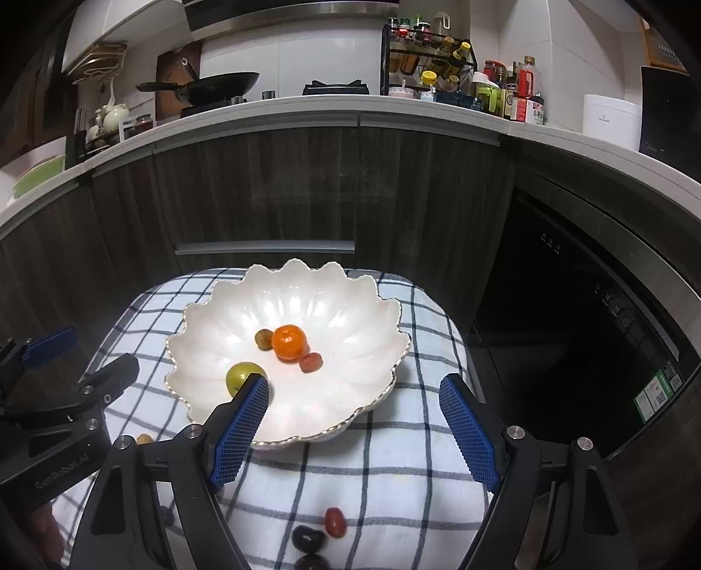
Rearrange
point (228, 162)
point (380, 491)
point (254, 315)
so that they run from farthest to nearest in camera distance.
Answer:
1. point (228, 162)
2. point (254, 315)
3. point (380, 491)

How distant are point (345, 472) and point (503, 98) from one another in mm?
995

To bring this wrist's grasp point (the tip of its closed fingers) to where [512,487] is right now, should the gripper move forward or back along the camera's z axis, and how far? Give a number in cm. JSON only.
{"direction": "back", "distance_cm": 8.1}

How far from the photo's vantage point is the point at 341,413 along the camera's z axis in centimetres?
26.2

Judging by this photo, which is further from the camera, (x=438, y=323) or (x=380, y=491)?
(x=438, y=323)

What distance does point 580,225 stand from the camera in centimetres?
33.8

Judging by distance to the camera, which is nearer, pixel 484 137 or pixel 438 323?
pixel 438 323

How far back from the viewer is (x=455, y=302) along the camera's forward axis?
841mm

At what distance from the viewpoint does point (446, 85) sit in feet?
2.224

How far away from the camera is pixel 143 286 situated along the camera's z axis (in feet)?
2.707

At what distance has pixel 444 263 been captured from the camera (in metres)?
0.755

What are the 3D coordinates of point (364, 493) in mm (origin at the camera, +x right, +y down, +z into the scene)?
(10, 178, 204)

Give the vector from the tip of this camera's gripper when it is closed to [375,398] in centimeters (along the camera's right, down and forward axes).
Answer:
(1.8, 5.0, 10.2)

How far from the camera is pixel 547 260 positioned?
453 mm

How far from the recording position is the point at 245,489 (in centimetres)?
20.1

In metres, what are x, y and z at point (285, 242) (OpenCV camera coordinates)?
(-0.192, -0.166, 0.726)

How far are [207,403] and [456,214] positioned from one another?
0.687 m

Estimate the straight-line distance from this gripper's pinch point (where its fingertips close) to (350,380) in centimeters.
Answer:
18.7

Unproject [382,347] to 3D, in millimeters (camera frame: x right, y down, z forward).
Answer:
(34, 54, 317)

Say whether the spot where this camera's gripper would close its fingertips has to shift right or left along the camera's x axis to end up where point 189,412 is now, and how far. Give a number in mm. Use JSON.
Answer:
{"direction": "left", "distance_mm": 153}

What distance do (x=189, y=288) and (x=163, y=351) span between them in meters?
0.161

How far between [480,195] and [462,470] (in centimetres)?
64.4

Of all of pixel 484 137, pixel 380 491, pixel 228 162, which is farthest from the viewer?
pixel 228 162

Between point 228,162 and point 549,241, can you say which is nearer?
point 549,241

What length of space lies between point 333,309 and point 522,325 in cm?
47.0

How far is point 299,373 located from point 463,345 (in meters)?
0.233

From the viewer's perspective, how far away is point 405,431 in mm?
258
